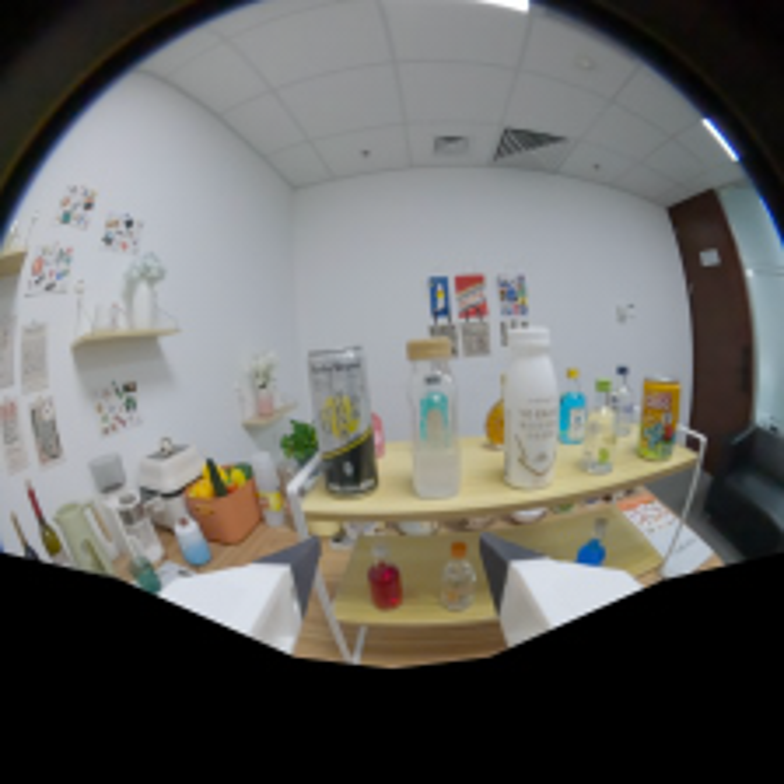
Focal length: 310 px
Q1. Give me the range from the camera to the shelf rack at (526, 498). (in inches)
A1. 9.7 in

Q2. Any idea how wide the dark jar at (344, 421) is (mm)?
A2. 45 mm

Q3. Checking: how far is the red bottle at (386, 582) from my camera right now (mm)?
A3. 301 mm

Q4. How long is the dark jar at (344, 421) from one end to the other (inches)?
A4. 5.1 in

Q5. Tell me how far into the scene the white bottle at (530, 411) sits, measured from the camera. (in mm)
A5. 248 mm

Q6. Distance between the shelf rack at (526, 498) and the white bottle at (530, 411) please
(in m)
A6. 0.079 m

